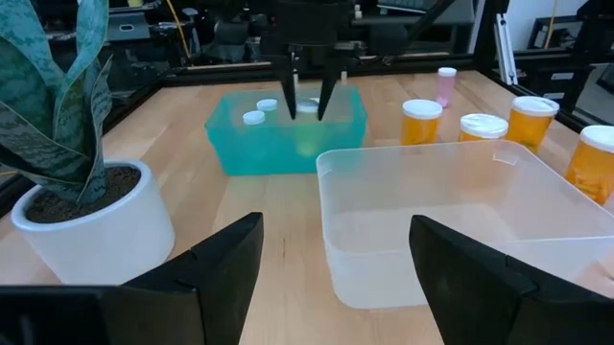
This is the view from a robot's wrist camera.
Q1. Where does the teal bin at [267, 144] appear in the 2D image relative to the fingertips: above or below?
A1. above

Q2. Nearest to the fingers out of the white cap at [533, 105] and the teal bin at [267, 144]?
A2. the teal bin

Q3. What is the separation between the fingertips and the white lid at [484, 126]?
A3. 28 centimeters

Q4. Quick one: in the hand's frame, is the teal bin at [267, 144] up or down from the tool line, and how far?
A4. down 3 centimeters

